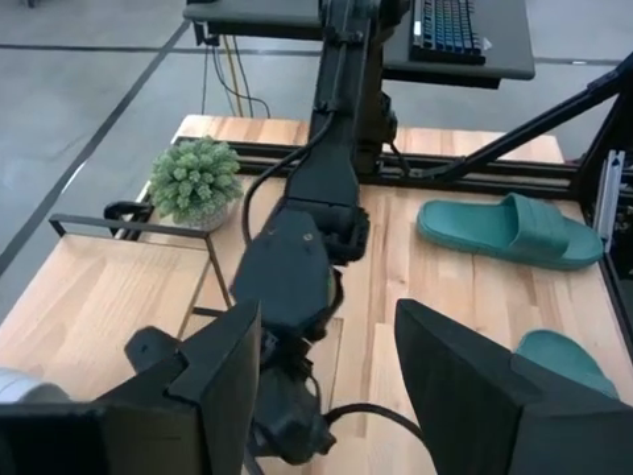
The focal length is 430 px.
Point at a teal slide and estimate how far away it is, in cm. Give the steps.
Position in the image: (516, 230)
Opposite edges: (505, 258), (518, 194)
Apparent span = sqrt((518 - 505)**2 + (258 - 194)**2) = 65 px
Actual span ~ 10.1 cm
Distance from the camera = focal length * actual span / apparent span = 430 * 10.1 / 65 = 66.8 cm
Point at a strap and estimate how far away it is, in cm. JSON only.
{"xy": [542, 239], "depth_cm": 60.3}
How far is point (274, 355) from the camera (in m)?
0.32
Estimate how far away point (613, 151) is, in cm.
62.7
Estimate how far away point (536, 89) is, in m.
2.47
